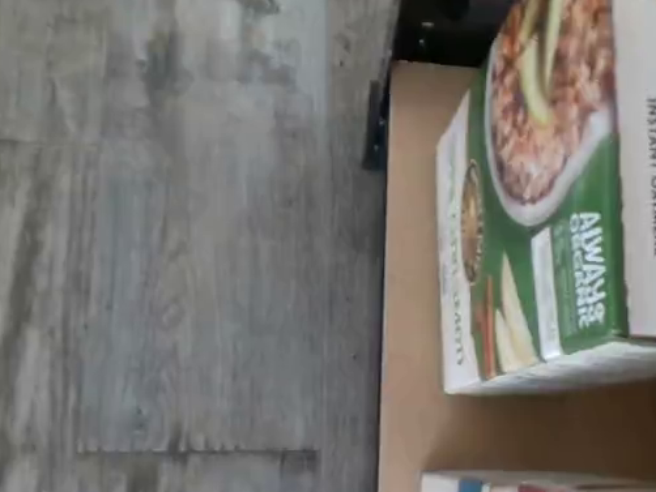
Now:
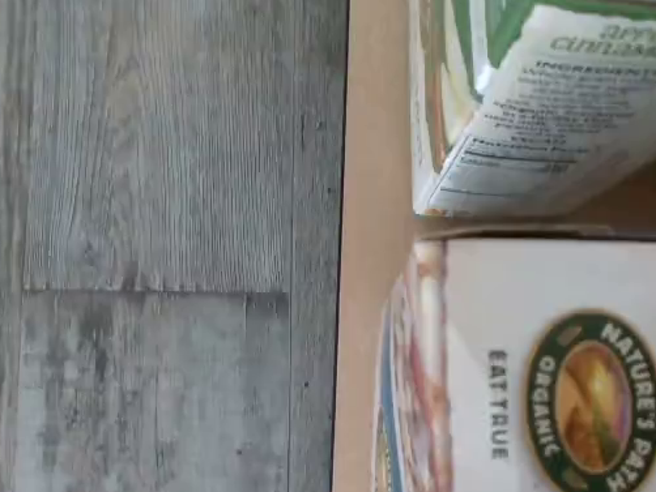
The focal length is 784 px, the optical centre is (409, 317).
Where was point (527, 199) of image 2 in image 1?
[548, 390]
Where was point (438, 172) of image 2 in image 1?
[484, 380]
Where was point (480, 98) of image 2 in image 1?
[545, 361]
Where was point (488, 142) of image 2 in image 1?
[537, 375]
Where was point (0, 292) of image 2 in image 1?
[55, 455]
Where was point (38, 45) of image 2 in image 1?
[96, 231]
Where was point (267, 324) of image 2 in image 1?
[298, 479]
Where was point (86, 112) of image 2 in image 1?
[139, 291]
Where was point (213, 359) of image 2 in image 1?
out of view
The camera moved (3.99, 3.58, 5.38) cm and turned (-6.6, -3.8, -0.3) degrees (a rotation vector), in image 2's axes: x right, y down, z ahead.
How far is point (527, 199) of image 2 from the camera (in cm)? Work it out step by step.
Same point in image 1: (548, 390)
Lens distortion: small
Corrected for the turn = (548, 390) rotated by (6.6, 3.8, 0.3) degrees = (602, 301)
Disparity in y = 301 - 199 = 102 px
Pixels from centre = 301 - 317 = -16 px
Depth = (focal length * move down - pixels from centre * move ahead) / disparity = (784 * 3.58 - (-16) * 5.38) / 102 = (2806.72 - (-86.08)) / 102 = 2892.8 / 102 = 28.4 cm
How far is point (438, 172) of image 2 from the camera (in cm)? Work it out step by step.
Same point in image 1: (484, 380)
Lens distortion: small
Corrected for the turn = (484, 380) rotated by (6.6, 3.8, 0.3) degrees = (537, 290)
Disparity in y = 290 - 172 = 118 px
Pixels from centre = 290 - 317 = -27 px
Depth = (focal length * move down - pixels from centre * move ahead) / disparity = (784 * 3.58 - (-27) * 5.38) / 118 = (2806.72 - (-145.26)) / 118 = 2951.98 / 118 = 25.0 cm
